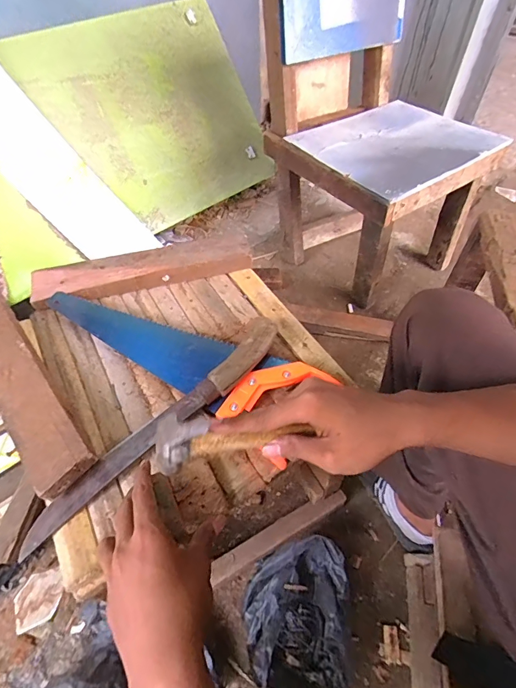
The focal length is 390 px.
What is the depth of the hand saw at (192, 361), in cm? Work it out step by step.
Edge pixels: (47, 300), (338, 383)
Physical span: about 40.2 cm
Apparent span = sqrt((338 - 47)^2 + (383 - 300)^2) = 303 px
Distance from the camera = focal length * physical span / apparent span = 390 * 40.2 / 303 = 51.7 cm
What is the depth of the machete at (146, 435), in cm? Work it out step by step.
Edge pixels: (19, 555), (275, 325)
Physical span: about 39.4 cm
Apparent span = sqrt((275 - 19)^2 + (555 - 325)^2) = 344 px
Distance from the camera = focal length * physical span / apparent span = 390 * 39.4 / 344 = 44.7 cm
